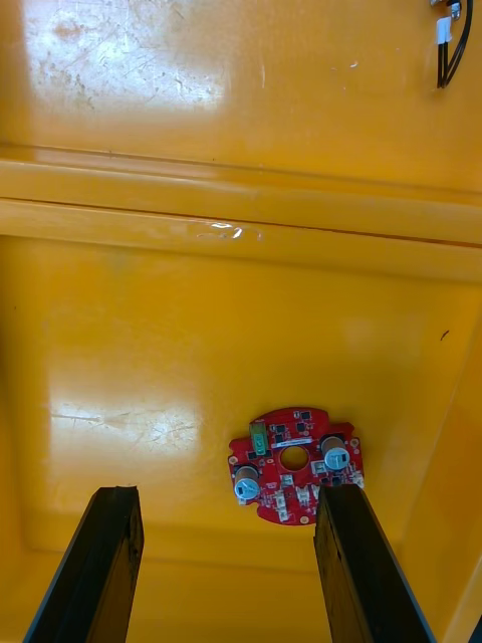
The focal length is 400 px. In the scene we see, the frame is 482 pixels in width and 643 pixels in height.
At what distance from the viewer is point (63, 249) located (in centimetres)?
23.2

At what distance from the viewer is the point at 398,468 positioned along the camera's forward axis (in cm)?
28.3

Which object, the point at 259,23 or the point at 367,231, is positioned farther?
the point at 259,23

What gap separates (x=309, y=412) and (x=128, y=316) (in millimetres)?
135

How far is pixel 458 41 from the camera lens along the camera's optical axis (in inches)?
7.48

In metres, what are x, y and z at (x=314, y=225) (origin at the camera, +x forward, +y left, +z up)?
(0.162, -0.034, 0.035)

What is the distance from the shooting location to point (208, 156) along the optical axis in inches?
8.39

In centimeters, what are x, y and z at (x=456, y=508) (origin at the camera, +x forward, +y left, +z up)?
(25.0, -14.4, -12.6)

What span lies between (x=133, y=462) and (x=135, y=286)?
13.4 cm

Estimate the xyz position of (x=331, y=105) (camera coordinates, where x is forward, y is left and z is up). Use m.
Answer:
(0.203, -0.052, 0.107)

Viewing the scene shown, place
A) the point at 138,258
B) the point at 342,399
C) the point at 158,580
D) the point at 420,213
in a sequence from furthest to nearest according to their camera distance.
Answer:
the point at 158,580
the point at 342,399
the point at 138,258
the point at 420,213

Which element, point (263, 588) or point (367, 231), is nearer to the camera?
point (367, 231)

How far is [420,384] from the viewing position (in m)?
0.258

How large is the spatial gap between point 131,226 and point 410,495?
0.909 feet

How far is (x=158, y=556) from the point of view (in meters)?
0.319

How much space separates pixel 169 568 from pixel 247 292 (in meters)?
0.240

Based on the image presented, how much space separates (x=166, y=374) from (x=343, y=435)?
4.99 inches

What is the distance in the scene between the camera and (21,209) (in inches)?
6.35

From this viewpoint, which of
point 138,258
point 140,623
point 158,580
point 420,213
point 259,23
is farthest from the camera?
point 158,580

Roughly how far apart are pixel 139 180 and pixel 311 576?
0.330 m

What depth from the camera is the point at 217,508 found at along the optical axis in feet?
0.982

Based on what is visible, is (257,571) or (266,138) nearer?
(266,138)

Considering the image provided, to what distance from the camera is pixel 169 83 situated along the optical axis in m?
0.202
